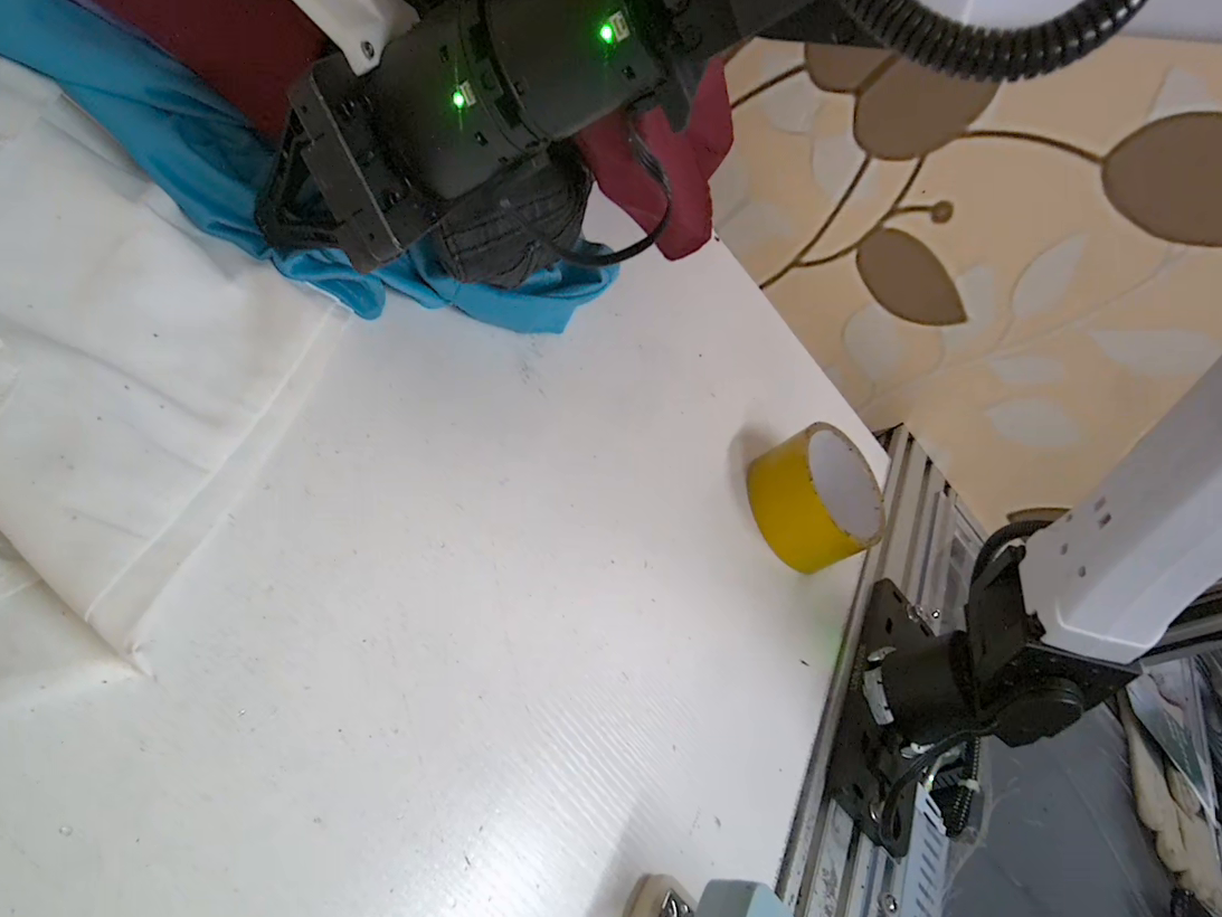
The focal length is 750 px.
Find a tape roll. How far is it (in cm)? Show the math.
Location: (813, 482)
Endpoints: (786, 441), (844, 558)
Size in pixels = √((844 − 786)² + (558 − 441)²) = 131 px
Physical size ≈ 8.4 cm
Depth = focal length × physical size ÷ size in pixels = 750 × 8.4 ÷ 131 = 48.1 cm
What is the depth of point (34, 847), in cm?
23.2
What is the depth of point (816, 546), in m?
0.509
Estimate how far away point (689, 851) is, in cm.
38.2
